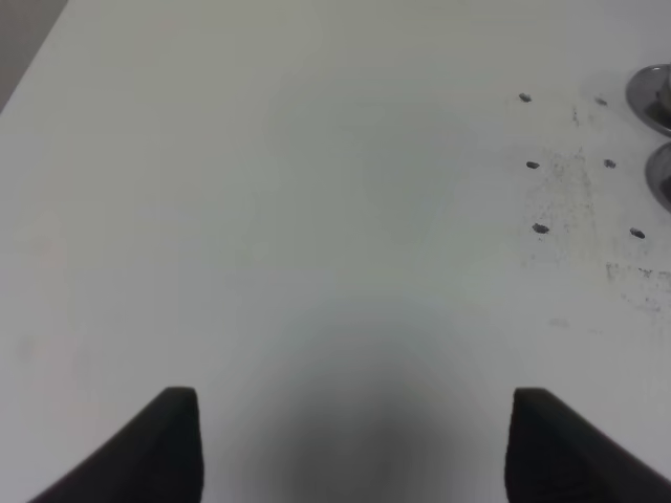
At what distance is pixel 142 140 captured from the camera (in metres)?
0.482

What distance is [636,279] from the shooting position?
43.5cm

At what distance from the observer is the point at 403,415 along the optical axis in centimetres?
36.7

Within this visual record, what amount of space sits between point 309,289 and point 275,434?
3.85 inches

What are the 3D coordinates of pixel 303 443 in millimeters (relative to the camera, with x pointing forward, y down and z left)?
(354, 104, 21)

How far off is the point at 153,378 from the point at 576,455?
1.028 feet

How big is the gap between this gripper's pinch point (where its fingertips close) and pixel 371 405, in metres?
0.253

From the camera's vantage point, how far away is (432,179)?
47.7 centimetres

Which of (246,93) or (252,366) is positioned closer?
(252,366)

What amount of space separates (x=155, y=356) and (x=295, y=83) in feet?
0.869

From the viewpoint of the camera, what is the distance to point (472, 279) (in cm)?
42.7

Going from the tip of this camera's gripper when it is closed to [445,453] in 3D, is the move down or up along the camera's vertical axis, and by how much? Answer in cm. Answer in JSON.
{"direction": "down", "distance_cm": 8.0}

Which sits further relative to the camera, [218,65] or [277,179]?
[218,65]

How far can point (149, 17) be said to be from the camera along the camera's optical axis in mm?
574

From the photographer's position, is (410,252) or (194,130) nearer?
(410,252)

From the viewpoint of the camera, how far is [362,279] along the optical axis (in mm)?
421

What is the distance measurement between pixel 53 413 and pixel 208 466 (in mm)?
291

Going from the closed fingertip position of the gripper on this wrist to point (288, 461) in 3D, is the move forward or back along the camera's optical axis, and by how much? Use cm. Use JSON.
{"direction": "forward", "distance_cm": 22.3}

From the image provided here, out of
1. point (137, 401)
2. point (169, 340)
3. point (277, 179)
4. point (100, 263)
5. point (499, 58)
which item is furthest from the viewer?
point (499, 58)

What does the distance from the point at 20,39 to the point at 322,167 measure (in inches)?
11.15

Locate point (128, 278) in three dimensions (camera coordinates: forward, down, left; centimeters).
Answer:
(41.0, 1.5, 13.6)

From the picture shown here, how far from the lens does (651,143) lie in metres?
0.515

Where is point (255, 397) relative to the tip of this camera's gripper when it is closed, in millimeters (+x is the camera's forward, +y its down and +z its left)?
(244, 52, 53)

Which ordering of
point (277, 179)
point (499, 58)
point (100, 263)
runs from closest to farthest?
point (100, 263), point (277, 179), point (499, 58)

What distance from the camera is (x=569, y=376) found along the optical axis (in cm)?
38.9

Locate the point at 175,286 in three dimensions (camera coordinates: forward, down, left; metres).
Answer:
(0.408, 0.020, 0.106)

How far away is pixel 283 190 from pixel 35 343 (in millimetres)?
190
